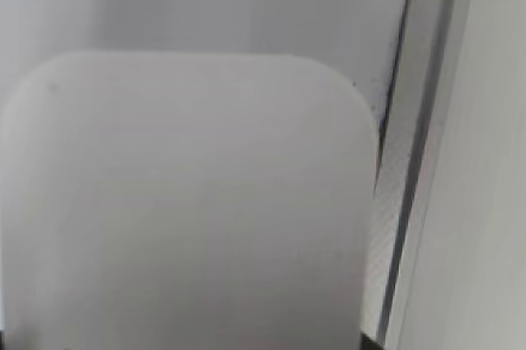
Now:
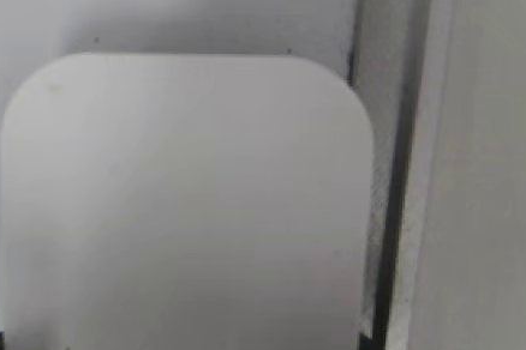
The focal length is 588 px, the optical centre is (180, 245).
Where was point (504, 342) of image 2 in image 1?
[484, 178]
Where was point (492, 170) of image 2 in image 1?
[487, 51]
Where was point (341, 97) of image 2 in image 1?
moved
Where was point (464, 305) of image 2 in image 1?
[459, 149]
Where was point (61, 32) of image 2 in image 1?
out of view
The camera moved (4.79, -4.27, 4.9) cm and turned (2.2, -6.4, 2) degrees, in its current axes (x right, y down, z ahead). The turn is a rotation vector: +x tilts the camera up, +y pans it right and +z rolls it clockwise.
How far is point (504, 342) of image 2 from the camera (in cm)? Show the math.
Same point in image 1: (484, 178)
Lens distortion: small
With the camera's turn undone = (484, 178) rotated by (-2.2, 6.4, -2) degrees = (569, 185)
Shift in y = 185 - 342 = -157 px
Pixels from centre = 185 - 245 = -60 px
Depth = (focal length * move down - pixels from centre * move ahead) / shift = (588 * (-4.27) - (-60) * 4.9) / (-157) = (-2510.76 - (-294)) / (-157) = -2216.76 / (-157) = 14.1 cm
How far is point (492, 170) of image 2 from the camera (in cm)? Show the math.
Same point in image 1: (487, 51)
Lens distortion: small
With the camera's turn undone = (487, 51) rotated by (-2.2, 6.4, -2) degrees = (564, 51)
Shift in y = 51 - 170 = -119 px
Pixels from centre = 51 - 245 = -194 px
Depth = (focal length * move down - pixels from centre * move ahead) / shift = (588 * (-4.27) - (-194) * 4.9) / (-119) = (-2510.76 - (-950.6)) / (-119) = -1560.16 / (-119) = 13.1 cm
